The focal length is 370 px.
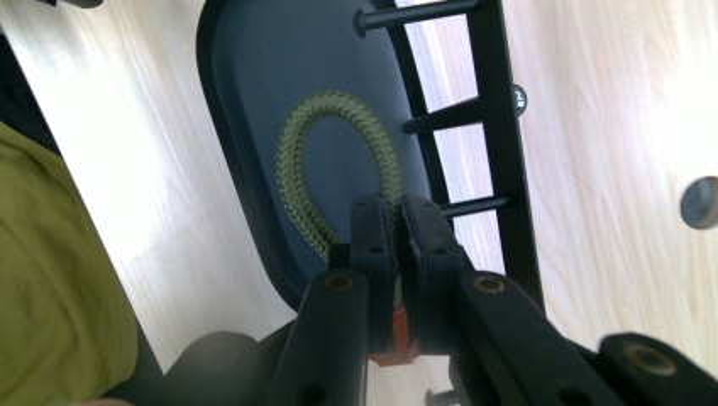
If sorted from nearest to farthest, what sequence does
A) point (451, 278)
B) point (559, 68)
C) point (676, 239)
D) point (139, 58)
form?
point (451, 278)
point (139, 58)
point (559, 68)
point (676, 239)

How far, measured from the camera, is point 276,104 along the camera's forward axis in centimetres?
29.5

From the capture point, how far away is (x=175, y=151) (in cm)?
29.6

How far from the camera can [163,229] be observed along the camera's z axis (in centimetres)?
30.6

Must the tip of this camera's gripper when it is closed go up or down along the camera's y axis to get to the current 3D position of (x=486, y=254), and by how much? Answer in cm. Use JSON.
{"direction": "down", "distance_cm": 4.0}

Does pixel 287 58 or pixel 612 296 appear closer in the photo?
pixel 287 58

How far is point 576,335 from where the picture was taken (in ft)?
1.149

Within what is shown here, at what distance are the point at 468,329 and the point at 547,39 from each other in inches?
12.34

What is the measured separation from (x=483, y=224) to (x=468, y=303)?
27.3cm

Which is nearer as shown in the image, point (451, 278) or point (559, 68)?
point (451, 278)

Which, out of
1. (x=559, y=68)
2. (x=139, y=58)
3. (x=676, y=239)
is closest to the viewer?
(x=139, y=58)

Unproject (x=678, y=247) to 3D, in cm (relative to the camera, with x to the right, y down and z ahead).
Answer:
(29.6, 4.2, 33.8)

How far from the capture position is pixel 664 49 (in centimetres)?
30.7

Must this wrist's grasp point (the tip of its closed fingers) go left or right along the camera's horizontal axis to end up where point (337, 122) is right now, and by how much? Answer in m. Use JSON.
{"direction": "left", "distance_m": 0.026}

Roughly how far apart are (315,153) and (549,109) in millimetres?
201

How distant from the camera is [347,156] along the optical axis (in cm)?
30.5

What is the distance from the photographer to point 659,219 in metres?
0.332

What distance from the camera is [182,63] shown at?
0.935ft

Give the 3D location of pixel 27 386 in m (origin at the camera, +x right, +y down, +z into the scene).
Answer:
(-0.312, 0.174, 0.347)

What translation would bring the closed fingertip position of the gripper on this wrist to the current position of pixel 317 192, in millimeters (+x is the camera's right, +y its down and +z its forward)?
(-43, -15, 196)

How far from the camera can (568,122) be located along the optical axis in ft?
1.027

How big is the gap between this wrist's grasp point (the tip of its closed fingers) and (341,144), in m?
0.199

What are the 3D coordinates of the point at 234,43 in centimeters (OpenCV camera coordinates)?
(-9.6, -12.4, 28.4)

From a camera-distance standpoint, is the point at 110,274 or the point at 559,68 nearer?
the point at 559,68

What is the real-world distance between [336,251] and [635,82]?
1.136 ft

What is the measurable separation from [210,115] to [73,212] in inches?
7.27

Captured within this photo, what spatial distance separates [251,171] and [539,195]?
0.248 meters
